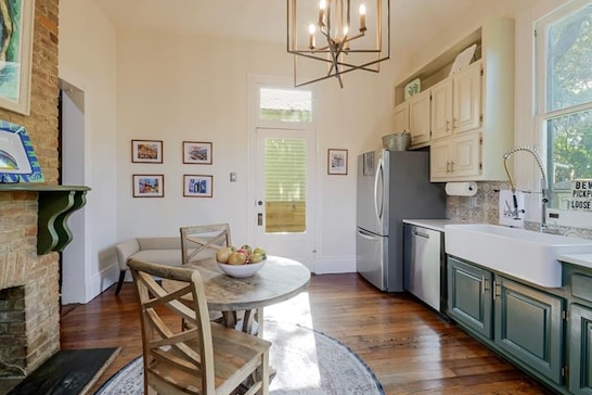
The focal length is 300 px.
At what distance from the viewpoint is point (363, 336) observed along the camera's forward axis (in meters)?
2.50

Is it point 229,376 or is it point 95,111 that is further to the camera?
point 95,111

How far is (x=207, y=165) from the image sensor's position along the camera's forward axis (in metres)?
3.98

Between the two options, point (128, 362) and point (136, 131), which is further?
point (136, 131)

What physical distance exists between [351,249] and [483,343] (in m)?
2.15

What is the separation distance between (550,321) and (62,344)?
11.2ft

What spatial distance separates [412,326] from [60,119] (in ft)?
13.0

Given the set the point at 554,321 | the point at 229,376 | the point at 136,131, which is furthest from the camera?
the point at 136,131

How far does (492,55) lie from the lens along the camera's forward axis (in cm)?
255

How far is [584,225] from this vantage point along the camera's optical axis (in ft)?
6.62

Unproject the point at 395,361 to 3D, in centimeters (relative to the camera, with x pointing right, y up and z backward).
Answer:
(71, -117, -214)

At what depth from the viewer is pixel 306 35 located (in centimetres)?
376

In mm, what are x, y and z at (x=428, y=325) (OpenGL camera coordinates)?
(1208, -1149, -2703)

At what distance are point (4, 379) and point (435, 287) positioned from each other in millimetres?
3311

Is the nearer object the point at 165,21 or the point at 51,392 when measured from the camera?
the point at 51,392

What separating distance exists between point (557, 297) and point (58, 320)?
11.0 feet

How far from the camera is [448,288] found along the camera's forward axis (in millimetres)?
2676

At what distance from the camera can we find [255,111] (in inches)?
159

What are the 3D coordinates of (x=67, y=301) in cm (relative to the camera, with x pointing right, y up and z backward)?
(-234, -106, -317)

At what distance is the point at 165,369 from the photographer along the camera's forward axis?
141cm

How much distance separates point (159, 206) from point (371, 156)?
2.78 m

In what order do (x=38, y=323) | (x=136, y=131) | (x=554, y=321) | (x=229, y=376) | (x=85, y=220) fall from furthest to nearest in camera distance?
(x=136, y=131)
(x=85, y=220)
(x=38, y=323)
(x=554, y=321)
(x=229, y=376)

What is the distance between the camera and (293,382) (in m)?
1.95
